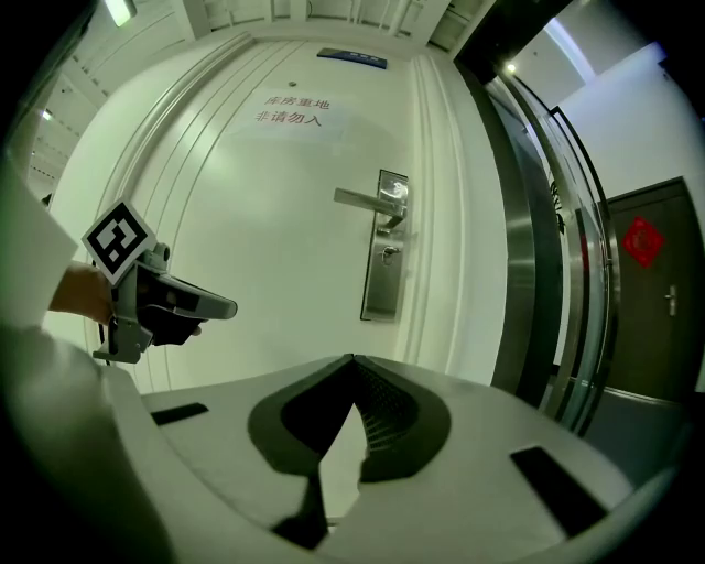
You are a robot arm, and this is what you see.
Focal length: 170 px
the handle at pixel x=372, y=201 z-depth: 26 centimetres
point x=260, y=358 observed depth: 28 centimetres
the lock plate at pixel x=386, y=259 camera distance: 32 centimetres
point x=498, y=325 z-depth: 34 centimetres
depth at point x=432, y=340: 29 centimetres
